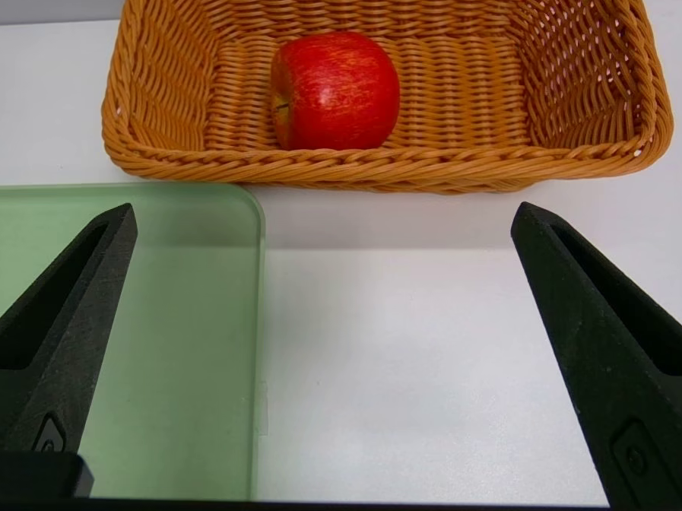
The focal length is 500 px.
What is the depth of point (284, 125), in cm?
29.3
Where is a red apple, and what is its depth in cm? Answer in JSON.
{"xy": [334, 87], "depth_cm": 26.7}
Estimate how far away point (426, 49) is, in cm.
36.5
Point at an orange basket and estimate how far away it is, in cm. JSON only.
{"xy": [517, 40], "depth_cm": 35.5}
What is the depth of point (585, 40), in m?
0.295
